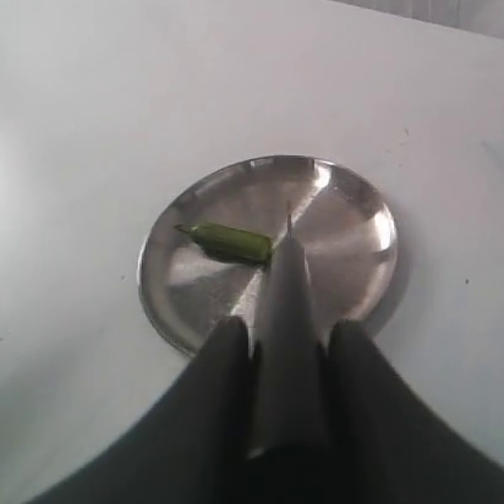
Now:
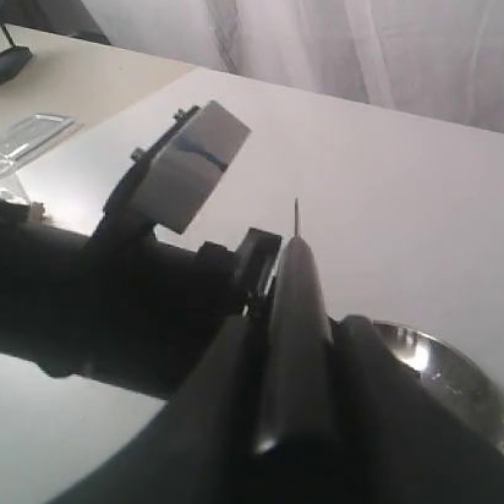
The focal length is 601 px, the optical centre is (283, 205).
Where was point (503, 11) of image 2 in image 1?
out of view
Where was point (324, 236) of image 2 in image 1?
[235, 97]
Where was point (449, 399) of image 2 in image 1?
[344, 202]
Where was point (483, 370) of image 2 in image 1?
[366, 182]
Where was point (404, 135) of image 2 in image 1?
[293, 10]
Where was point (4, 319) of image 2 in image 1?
moved
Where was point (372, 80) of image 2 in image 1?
out of view
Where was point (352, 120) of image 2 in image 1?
out of view
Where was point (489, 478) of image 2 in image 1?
on the gripper
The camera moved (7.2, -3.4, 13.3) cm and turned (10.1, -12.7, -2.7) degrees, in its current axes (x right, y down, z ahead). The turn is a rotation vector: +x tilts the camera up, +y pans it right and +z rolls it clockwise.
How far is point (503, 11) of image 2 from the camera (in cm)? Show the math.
Match in image 1: out of view, so can't triangulate
Depth ≈ 69.2 cm
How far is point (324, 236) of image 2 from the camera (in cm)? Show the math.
Match in image 1: (235, 97)
Lens distortion: small
Corrected for the turn = (235, 97) rotated by (-10.1, 12.7, 2.7) degrees = (372, 205)
Shift in x = 372 − 324 = 48 px
Pixels from centre = 372 − 283 = 89 px
Depth = (focal length × move right − pixels from centre × move ahead) ÷ shift = (601 × 7.2 − 89 × 13.3) ÷ 48 = (4327.2 − 1183.7) ÷ 48 = 3143.5 ÷ 48 = 65.5 cm
